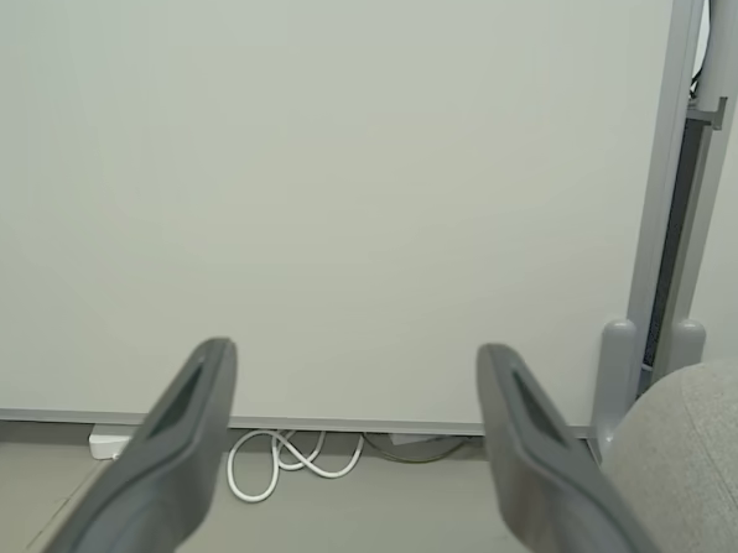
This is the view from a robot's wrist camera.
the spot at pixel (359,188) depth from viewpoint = 72.0 cm
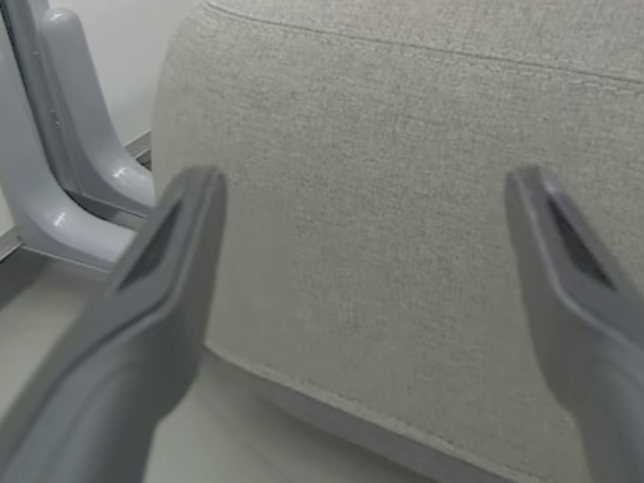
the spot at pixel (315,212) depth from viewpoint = 35.7 cm
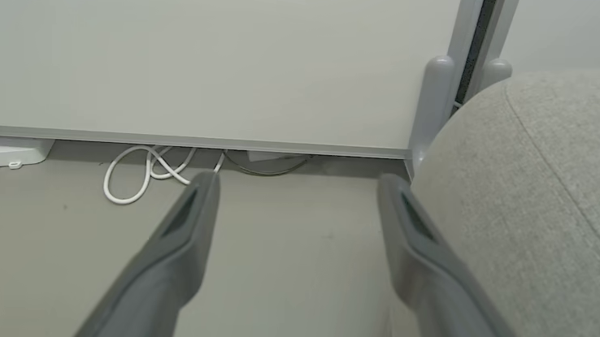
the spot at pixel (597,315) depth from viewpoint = 13.7 cm
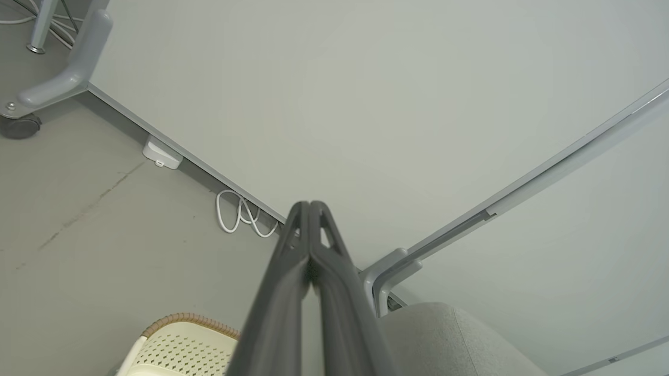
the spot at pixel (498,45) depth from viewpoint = 60.5 cm
